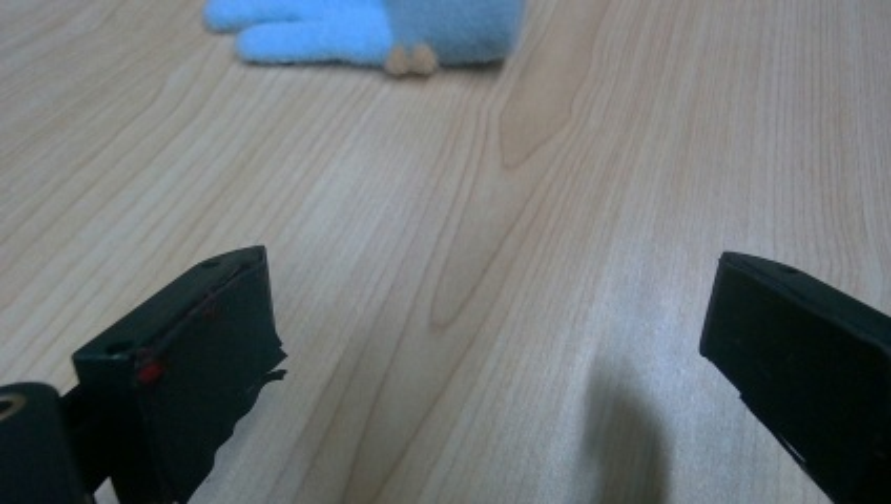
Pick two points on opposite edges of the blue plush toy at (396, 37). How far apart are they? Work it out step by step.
True size ≈ 10.3 cm
Edge pixels: (238, 37), (515, 37)
Apparent size = 515 - 238 = 277 px
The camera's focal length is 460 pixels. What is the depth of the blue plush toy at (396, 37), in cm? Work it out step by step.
Depth = focal length · true size / apparent size = 460 · 10.3 / 277 = 17.1 cm
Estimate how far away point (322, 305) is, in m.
0.121
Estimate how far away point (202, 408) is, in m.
0.069
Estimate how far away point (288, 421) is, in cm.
10.6
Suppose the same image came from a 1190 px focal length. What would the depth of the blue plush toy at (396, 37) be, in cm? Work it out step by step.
Depth = focal length · true size / apparent size = 1190 · 10.3 / 277 = 44.2 cm
